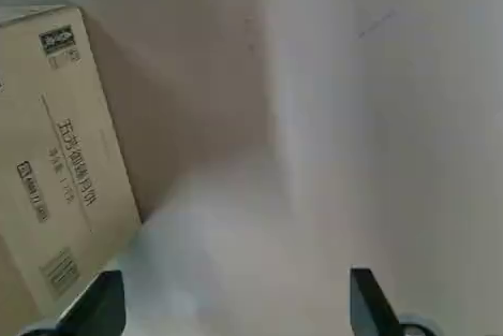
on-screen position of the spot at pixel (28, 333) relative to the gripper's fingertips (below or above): Below
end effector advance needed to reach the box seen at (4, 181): 27.4 cm
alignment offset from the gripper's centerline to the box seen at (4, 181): Left: 26.3 cm and down: 3.3 cm
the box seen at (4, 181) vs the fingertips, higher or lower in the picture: Higher
